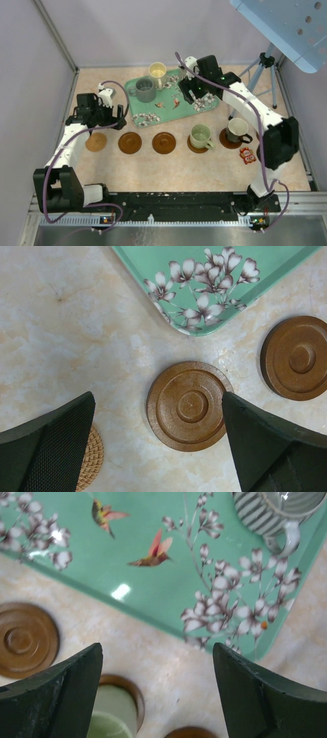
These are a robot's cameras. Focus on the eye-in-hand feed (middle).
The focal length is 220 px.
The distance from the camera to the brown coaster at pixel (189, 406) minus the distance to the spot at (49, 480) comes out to 183mm.
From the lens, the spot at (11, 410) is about 239mm away.
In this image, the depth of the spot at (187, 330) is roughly 249mm.
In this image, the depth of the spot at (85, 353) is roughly 248mm.
